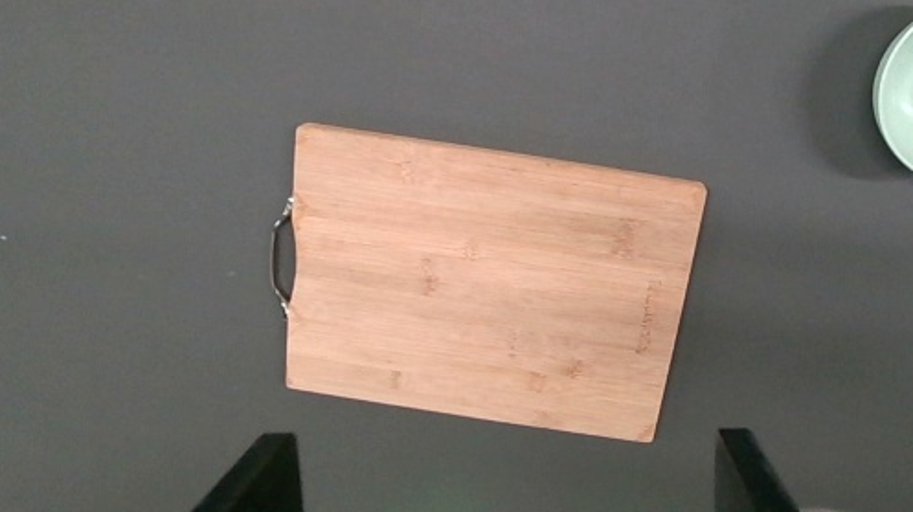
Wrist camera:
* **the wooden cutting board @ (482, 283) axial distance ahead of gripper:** 42.7 cm
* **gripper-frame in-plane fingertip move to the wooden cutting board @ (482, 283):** left: 5.1 cm, then down: 3.8 cm
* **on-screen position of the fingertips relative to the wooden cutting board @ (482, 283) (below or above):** below
